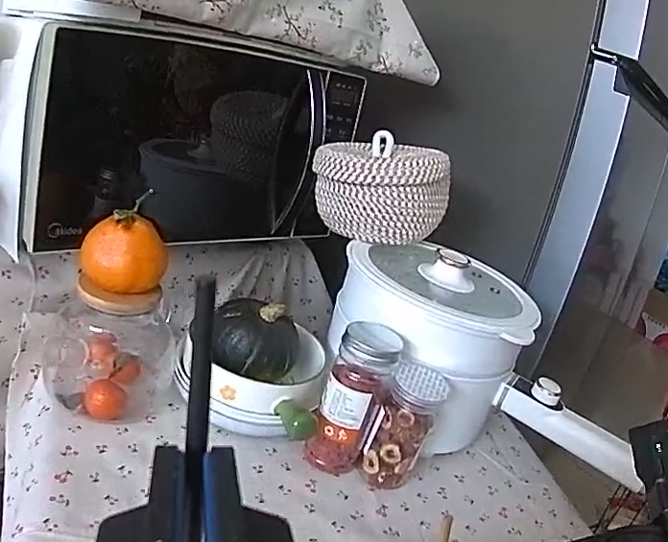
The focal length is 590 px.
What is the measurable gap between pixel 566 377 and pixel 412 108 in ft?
1.856

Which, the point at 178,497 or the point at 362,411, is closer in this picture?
the point at 178,497

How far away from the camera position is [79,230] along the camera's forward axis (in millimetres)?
581

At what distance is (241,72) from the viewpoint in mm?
646

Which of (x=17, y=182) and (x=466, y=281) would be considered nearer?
(x=17, y=182)

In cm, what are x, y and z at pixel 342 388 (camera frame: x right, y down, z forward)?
(0.9, 10.8, 54.1)

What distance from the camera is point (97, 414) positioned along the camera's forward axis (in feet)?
1.704

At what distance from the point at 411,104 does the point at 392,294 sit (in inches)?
19.12

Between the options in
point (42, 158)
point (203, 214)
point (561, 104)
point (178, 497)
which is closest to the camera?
point (178, 497)

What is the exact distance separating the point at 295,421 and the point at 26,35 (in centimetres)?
46.8

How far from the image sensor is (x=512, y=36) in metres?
0.821

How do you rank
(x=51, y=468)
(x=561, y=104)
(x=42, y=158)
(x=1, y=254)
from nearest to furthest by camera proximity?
(x=51, y=468) → (x=42, y=158) → (x=1, y=254) → (x=561, y=104)

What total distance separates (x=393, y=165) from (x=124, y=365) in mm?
358

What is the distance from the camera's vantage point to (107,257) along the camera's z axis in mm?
493

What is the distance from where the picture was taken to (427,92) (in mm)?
935

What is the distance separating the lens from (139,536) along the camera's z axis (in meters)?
0.081

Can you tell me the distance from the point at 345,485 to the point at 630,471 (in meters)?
0.315

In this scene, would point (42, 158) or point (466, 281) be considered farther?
point (466, 281)

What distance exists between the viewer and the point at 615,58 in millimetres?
723

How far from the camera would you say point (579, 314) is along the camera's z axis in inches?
36.18

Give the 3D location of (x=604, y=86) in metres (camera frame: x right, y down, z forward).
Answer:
(0.388, -0.254, 0.737)

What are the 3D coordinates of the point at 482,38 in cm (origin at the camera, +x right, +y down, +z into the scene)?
(24.5, -35.7, 85.4)

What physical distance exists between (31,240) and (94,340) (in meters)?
0.135
